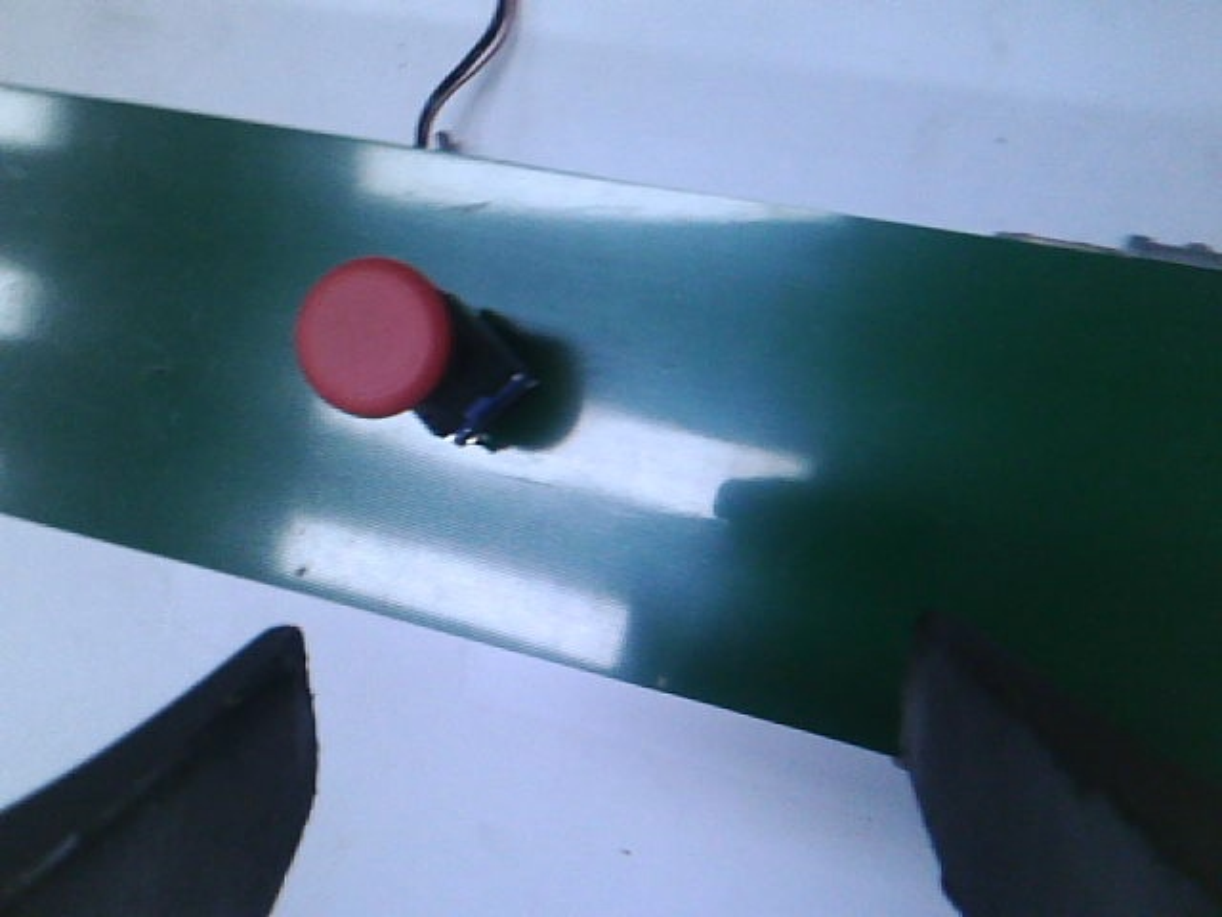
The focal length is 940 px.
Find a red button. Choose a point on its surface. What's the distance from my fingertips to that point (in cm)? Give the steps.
Where the fingertips would meet: at (629, 694), depth ≈ 11.7 cm
Red button: at (375, 335), depth ≈ 21.7 cm
Forward = object depth - fingertip depth = 21.7 - 11.7 = 10.0 cm
Right of the fingertips ≈ -5.6 cm
Down from the fingertips ≈ -5.5 cm
Distance = sqrt(forward^2 + right^2 + down^2) = sqrt(10.0^2 + (-5.6)^2 + (-5.5)^2) = 12.7 cm
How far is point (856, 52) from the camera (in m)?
0.34
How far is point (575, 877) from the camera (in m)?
0.34
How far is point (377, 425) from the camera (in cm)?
29.3
